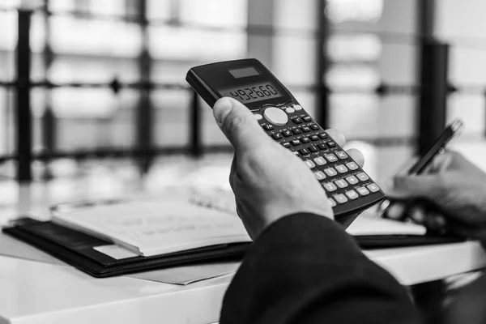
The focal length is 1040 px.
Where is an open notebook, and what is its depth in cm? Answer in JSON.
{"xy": [185, 227], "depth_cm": 85.5}
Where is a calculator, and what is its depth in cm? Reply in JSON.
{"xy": [289, 130], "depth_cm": 81.6}
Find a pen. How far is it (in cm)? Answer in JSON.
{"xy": [430, 155], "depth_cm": 97.8}
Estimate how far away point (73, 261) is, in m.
0.782
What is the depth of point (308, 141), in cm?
81.1
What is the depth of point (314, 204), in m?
0.683
